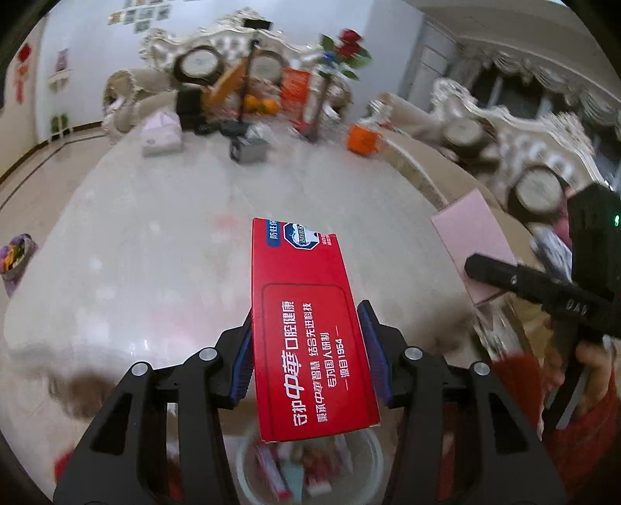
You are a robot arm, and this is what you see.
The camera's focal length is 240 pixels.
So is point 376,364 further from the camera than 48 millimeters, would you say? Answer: Yep
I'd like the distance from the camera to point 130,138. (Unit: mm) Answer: 440 millimeters
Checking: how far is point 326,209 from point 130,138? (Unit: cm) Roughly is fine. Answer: 55 centimeters
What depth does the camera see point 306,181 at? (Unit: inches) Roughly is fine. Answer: 16 inches
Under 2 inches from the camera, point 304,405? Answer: Nope
